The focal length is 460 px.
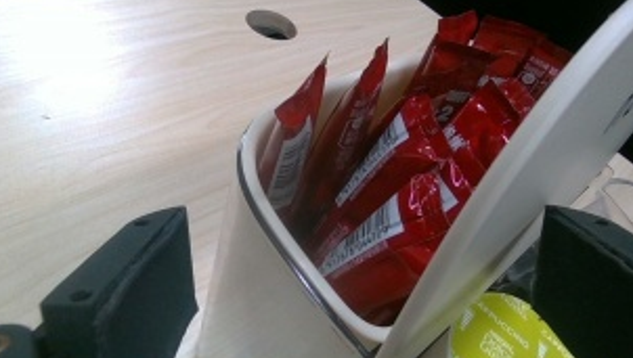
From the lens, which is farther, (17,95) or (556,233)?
(17,95)

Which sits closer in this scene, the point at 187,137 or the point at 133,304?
the point at 133,304

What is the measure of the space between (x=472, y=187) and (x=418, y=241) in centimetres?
2.8

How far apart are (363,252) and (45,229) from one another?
0.625 feet

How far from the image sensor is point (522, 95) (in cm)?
16.7

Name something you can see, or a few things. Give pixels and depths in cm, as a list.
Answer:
- raised white lid (546, 149): 6.2 cm

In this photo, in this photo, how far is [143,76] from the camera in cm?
33.4

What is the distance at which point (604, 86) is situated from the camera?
0.210 feet

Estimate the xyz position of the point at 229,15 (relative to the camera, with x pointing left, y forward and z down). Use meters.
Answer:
(0.080, 0.425, -0.149)

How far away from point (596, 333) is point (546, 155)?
3.2 centimetres

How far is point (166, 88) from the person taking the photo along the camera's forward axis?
333 millimetres

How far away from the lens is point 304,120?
4.44 inches

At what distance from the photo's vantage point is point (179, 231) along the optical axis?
0.089m

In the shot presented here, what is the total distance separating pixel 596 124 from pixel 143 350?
0.277 feet

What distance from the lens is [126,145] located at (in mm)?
287

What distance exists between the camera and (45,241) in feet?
0.750

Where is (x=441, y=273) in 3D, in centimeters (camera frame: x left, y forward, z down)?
(-2.0, 7.2, 1.5)

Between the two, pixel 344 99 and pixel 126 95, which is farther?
pixel 126 95
